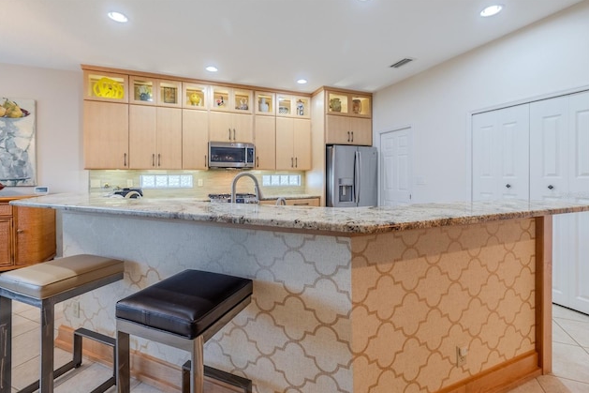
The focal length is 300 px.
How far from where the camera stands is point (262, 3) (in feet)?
8.14

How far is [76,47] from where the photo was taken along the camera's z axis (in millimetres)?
3284

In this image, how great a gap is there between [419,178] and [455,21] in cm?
195

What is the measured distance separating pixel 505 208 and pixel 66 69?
508cm

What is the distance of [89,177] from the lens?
4.10 meters

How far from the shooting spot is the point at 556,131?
2692mm

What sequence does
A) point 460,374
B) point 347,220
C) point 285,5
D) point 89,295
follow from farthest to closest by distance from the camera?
point 285,5 > point 89,295 > point 460,374 > point 347,220

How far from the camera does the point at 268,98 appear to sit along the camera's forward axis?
16.1ft

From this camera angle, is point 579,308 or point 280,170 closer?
point 579,308

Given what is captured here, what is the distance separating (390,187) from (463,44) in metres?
2.12

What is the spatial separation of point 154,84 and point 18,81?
64.2 inches

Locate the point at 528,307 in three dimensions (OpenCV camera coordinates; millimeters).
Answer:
(1294, 611, 1674)

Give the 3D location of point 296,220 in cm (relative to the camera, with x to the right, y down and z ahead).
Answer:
(1, 8, 95)

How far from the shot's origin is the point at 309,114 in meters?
5.17

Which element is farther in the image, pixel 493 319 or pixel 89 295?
pixel 89 295

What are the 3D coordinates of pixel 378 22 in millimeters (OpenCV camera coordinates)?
(780, -1611, 2783)

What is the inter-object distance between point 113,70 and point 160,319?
13.1 feet

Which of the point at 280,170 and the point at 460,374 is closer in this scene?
the point at 460,374

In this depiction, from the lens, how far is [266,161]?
484cm

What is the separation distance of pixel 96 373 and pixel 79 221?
0.89m

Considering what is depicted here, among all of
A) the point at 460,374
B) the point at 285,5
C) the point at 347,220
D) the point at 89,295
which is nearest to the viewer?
the point at 347,220

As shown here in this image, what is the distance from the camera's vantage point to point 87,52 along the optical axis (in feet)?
11.1

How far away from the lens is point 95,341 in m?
1.80
